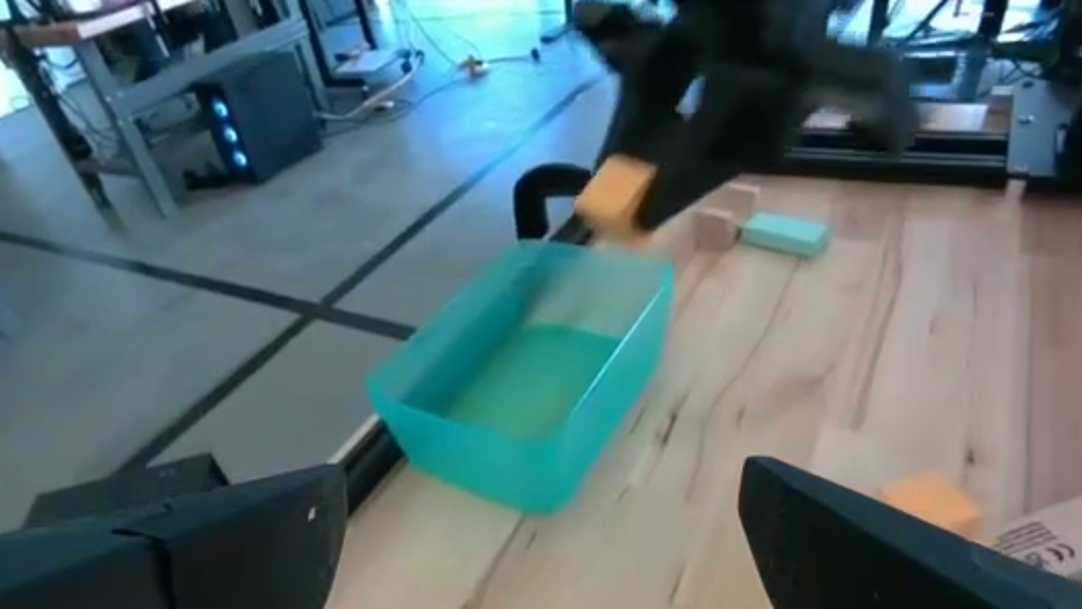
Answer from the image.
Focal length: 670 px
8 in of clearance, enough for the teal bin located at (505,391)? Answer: yes
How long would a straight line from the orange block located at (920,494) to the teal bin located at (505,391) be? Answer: 9.8 in
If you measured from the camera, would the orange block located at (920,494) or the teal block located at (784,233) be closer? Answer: the orange block
